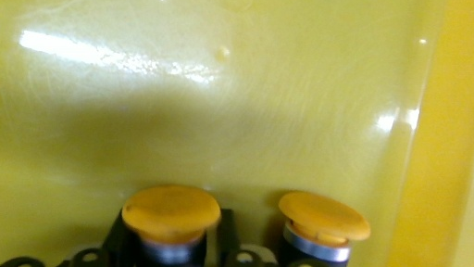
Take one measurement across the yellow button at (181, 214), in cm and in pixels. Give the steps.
Physical size ≈ 3.8 cm
Edges: (122, 214), (219, 214)
Apparent size = 219 − 122 = 97 px
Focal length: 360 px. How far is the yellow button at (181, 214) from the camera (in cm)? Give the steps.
Depth = focal length × physical size ÷ apparent size = 360 × 3.8 ÷ 97 = 14.1 cm
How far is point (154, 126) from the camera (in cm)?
16.1
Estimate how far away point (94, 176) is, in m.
0.16
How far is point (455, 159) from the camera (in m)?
0.17
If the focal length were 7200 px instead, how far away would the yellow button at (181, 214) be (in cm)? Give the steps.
Depth = focal length × physical size ÷ apparent size = 7200 × 3.8 ÷ 97 = 282.1 cm
